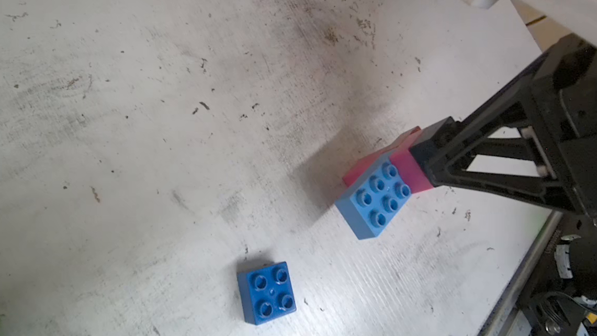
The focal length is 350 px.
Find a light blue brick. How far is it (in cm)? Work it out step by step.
Position in the image: (376, 196)
Edge pixels: (349, 225), (399, 175)
Span in pixels = sqrt((399 - 349)^2 + (225 - 175)^2) = 71 px
Physical span: about 5.0 cm
Distance from the camera = focal length * physical span / span in pixels = 350 * 5.0 / 71 = 24.6 cm
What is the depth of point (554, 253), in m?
0.39
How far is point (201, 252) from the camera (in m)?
0.24
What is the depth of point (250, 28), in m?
0.30
